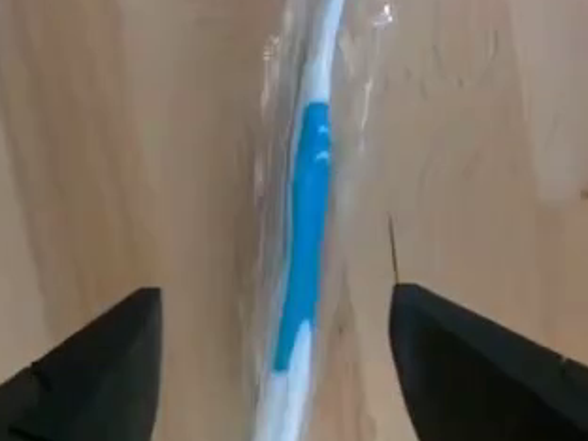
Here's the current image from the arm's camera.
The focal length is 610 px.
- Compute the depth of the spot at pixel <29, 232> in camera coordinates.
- Looks like 14.2 centimetres.
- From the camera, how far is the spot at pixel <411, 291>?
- 10.6 centimetres from the camera.
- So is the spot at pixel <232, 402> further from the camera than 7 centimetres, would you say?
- yes
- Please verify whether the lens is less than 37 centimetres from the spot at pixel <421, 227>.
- yes
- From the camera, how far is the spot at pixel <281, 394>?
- The camera is 14.6 centimetres from the spot at pixel <281, 394>.
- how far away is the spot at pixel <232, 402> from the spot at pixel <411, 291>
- I'd say 6.3 centimetres.
